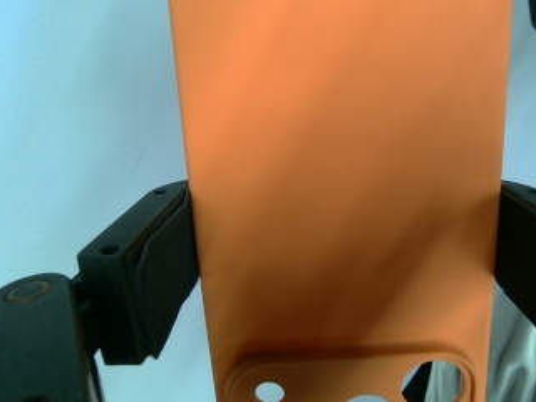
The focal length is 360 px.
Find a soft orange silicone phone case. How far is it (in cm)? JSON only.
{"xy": [342, 91], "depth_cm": 7.5}
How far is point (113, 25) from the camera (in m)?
0.146
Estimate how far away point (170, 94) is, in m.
0.158
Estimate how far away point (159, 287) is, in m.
0.070
